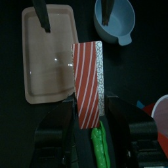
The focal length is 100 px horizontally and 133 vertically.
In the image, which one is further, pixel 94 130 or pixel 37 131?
pixel 94 130

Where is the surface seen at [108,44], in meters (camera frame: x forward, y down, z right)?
(0.319, -0.090, 0.075)

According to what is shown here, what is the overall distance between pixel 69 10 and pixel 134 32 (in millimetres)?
227

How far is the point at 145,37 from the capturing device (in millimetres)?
354

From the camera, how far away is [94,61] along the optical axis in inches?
4.43

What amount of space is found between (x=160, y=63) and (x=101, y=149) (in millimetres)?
287

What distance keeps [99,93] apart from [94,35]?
0.785 feet

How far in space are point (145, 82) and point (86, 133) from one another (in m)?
0.209

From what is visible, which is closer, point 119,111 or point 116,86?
point 119,111

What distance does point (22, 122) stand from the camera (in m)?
0.229

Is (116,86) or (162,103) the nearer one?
(162,103)

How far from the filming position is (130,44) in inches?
13.12

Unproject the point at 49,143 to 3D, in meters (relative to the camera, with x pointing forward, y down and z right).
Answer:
(0.070, 0.031, -0.024)

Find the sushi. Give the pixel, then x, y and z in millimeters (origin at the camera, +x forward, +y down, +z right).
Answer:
(87, 82), at (116, -1, 3)

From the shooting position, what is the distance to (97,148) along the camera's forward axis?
0.733 feet

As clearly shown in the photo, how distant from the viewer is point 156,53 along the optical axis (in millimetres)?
343

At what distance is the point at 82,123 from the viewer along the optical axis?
0.406 ft

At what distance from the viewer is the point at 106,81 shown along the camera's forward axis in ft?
0.938
